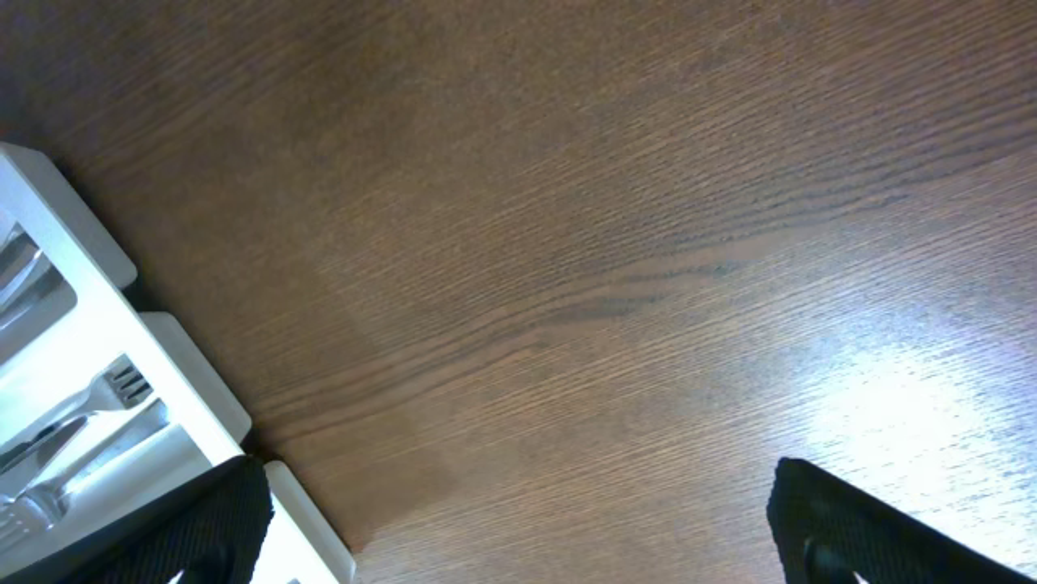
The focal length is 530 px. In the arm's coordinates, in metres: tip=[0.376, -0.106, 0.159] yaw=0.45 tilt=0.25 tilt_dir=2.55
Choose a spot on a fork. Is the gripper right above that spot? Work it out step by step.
Fork: pixel (38, 510)
Where the gripper would land: (558, 289)
Gap right in the image ~ -0.327 m
Gap up in the image ~ -0.157 m
Image right, in the arm's axes = (cos(yaw), sin(yaw)) = (cos(0.45), sin(0.45)) = (0.900, 0.435)
Image up, in the arm's axes = (-sin(yaw), cos(yaw)) = (-0.435, 0.900)
Move = gap right * image right + gap up * image up = -0.327 * (0.900, 0.435) + (-0.157) * (-0.435, 0.900) = (-0.226, -0.284) m
Target = tip + move = (0.376, -0.106) + (-0.226, -0.284) = (0.150, -0.390) m
Length of the move = sqrt((-0.226)**2 + (-0.284)**2) = 0.363 m
Lined up (within 0.02 m)? 0.363 >= 0.02, so no
